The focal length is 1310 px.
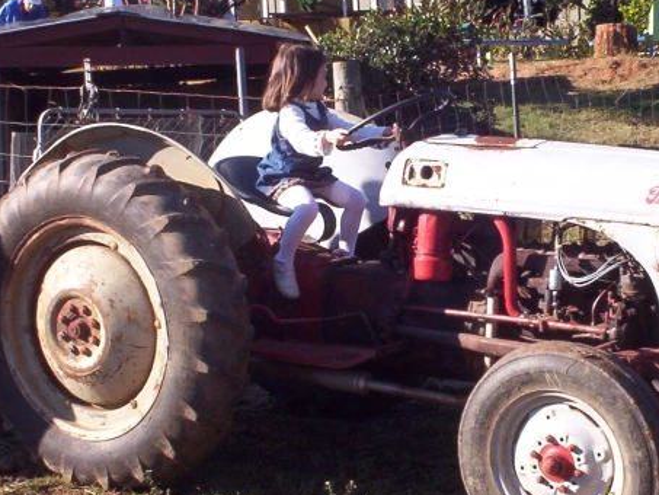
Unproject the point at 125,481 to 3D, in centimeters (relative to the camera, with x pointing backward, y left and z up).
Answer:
(-456, 71, -82)

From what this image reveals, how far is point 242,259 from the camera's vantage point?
509cm

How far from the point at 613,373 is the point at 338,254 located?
1.57 m

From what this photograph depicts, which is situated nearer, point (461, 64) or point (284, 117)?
point (284, 117)

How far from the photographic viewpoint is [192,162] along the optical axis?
200 inches

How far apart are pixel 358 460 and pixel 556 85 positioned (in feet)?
43.5

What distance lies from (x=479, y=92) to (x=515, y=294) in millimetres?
9646

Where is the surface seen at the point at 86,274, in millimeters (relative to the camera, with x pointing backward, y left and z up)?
(-4782, 896, -100)

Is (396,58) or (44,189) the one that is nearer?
(44,189)

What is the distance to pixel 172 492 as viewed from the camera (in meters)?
4.65

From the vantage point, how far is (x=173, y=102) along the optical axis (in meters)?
12.5

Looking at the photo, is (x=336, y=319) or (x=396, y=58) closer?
(x=336, y=319)

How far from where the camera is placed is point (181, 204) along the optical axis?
4.60 meters

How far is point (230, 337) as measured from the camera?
4.44 metres

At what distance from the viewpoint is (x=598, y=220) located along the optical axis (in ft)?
14.3

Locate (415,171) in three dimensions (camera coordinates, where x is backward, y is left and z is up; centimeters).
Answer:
(-468, -30, 27)

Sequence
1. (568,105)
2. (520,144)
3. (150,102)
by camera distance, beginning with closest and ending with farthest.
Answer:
(520,144), (150,102), (568,105)

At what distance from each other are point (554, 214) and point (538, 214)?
53 millimetres

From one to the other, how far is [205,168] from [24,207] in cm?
70

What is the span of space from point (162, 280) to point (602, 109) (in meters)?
11.9

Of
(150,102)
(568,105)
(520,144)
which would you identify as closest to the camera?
(520,144)

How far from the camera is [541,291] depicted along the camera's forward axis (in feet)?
15.2

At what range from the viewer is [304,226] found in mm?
4940
